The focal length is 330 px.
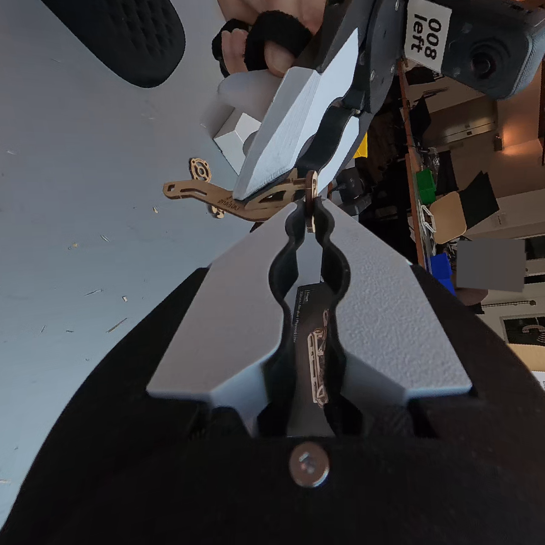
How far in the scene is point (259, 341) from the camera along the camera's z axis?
7.8 centimetres

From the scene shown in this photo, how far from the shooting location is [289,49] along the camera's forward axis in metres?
0.149

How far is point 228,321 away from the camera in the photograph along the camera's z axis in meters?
0.083

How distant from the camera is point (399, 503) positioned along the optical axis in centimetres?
4.8

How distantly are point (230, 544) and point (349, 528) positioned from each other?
0.015m

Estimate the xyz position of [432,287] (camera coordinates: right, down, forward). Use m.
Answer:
(0.043, 0.003, 0.084)

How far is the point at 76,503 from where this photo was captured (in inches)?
2.30

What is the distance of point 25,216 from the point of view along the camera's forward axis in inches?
9.11

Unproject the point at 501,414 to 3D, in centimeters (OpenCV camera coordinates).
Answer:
(4.2, 2.5, 5.9)

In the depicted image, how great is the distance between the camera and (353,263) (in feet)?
0.310

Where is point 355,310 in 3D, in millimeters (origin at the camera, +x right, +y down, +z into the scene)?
(21, 9, 81)

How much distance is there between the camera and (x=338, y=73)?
14.6 centimetres

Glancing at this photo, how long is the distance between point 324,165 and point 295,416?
1.057 ft

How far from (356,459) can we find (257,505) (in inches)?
0.60

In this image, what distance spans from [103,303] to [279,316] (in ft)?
0.725

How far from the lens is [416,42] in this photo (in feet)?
0.607
